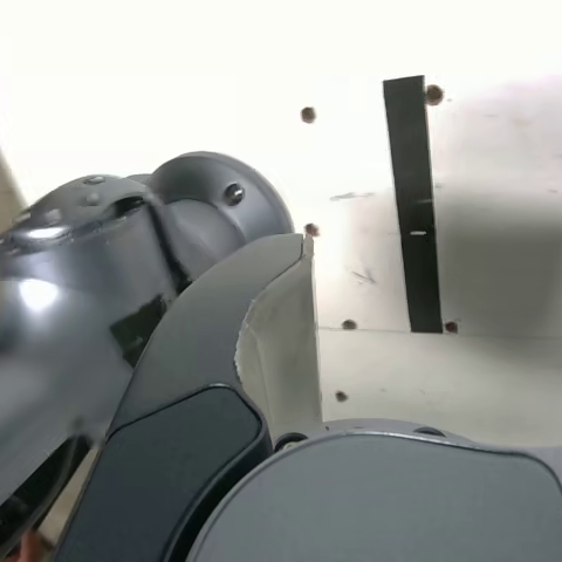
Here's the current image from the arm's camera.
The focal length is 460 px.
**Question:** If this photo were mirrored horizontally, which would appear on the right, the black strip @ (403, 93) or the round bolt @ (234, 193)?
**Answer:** the round bolt

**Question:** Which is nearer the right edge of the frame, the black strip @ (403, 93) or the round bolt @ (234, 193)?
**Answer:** the black strip

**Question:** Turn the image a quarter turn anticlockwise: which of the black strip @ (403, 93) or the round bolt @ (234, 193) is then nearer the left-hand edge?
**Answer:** the black strip

